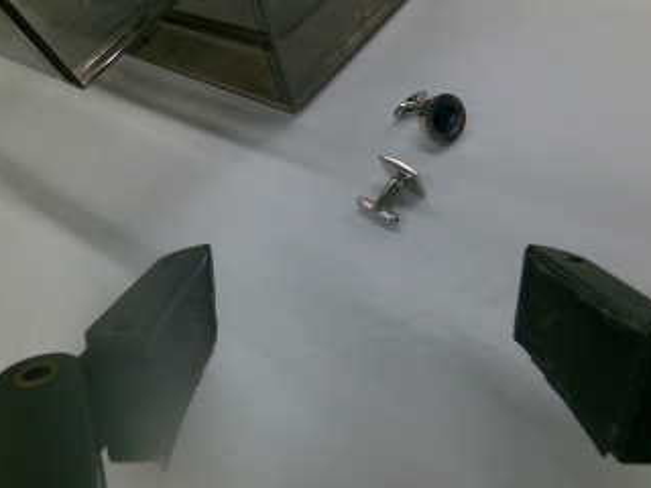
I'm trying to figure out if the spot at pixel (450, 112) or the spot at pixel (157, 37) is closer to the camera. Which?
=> the spot at pixel (450, 112)
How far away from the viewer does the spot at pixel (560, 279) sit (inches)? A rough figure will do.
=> 3 inches
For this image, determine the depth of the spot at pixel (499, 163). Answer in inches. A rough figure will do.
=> 6 inches
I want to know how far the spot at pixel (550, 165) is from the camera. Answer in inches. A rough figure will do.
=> 6 inches
